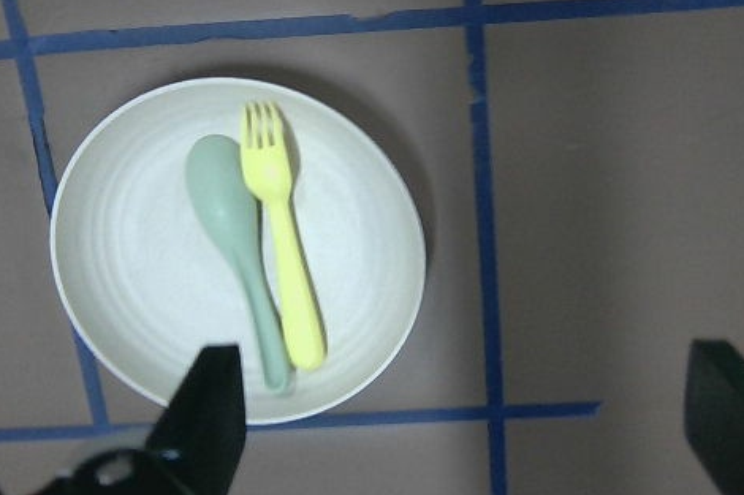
The plate @ x=129, y=264 is positioned to the gripper's left.
The forward offset of the plate @ x=129, y=264 from the gripper's fingertips along the gripper's pointing direction is 25 cm.
